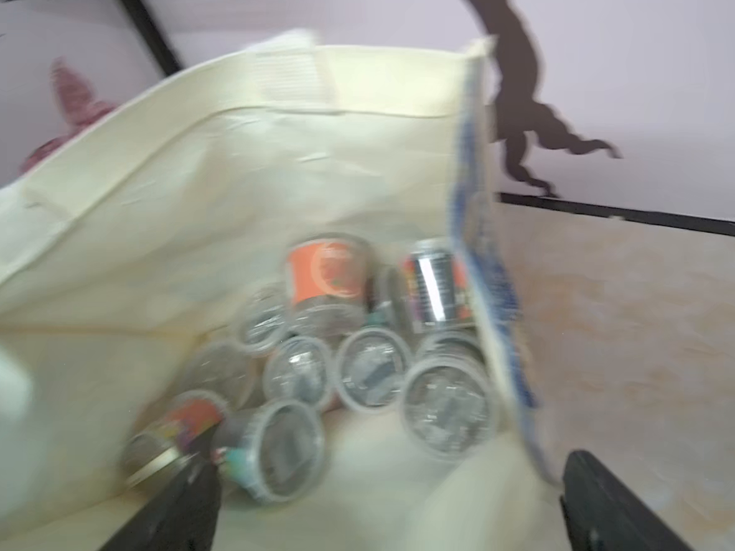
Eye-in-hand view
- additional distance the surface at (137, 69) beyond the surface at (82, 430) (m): 0.393
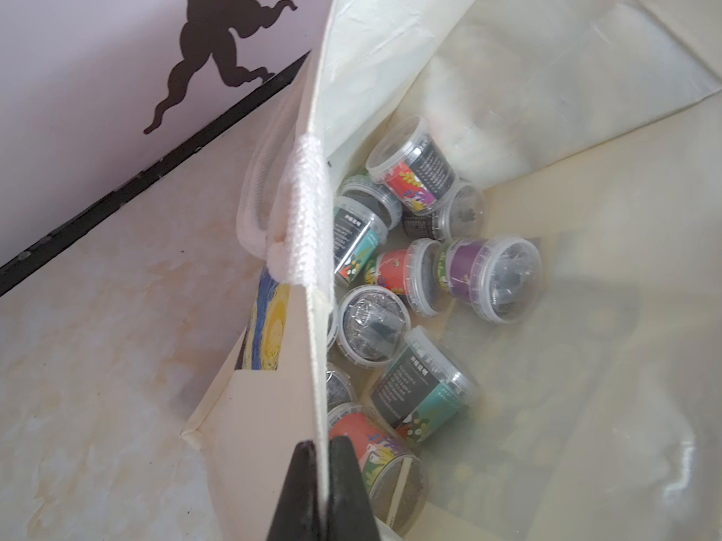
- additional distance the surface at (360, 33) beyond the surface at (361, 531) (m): 0.123
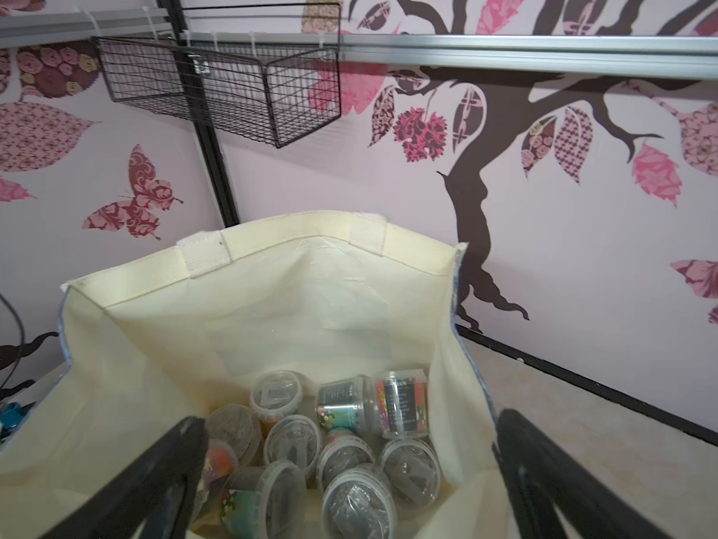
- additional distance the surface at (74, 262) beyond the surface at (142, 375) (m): 0.268
